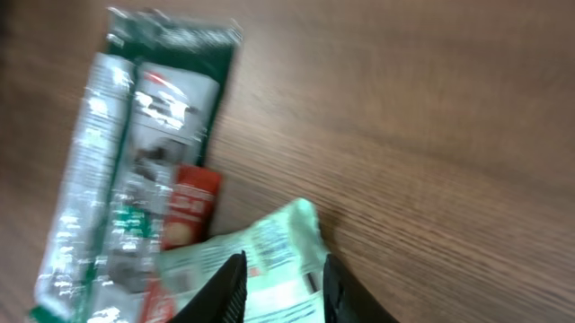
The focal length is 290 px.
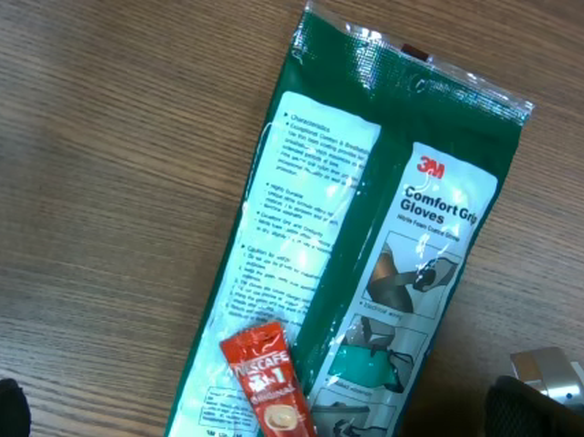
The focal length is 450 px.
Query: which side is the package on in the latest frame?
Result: Right.
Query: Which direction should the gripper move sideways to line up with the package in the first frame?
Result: Left.
